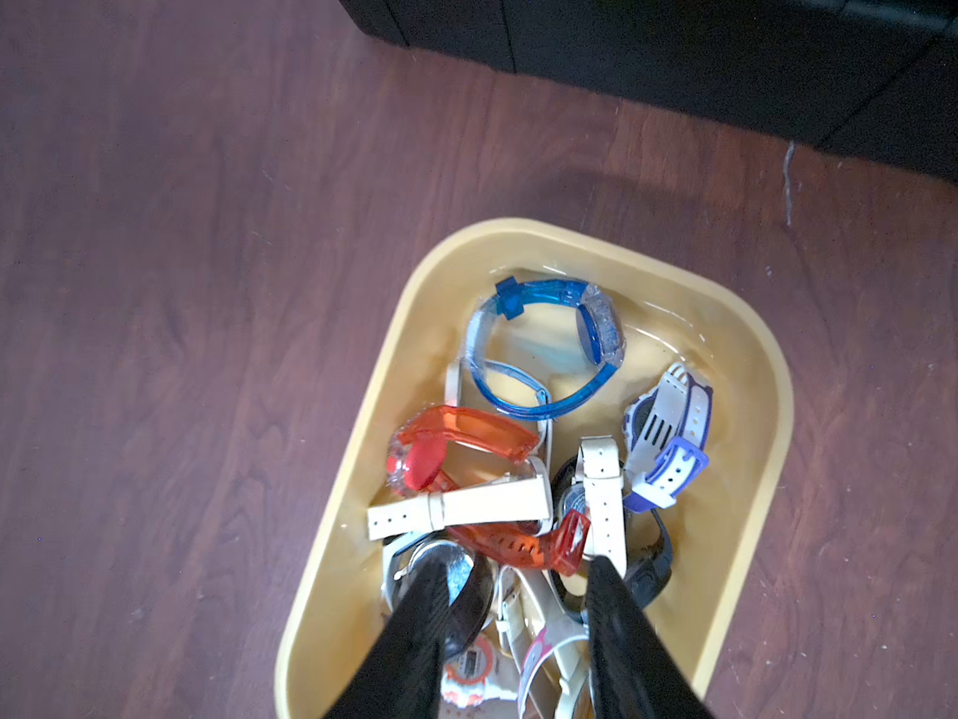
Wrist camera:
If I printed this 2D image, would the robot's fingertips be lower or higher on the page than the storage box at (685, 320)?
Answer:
lower
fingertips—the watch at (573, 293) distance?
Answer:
5.5 inches
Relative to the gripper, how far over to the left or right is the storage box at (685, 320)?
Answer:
right: 3.0 inches
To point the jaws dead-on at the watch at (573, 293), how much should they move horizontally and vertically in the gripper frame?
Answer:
right: 0.9 inches, up: 0.9 inches
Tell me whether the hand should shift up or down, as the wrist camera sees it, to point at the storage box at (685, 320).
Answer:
up
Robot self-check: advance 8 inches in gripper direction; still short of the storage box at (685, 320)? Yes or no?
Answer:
no
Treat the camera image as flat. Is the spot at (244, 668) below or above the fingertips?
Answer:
below
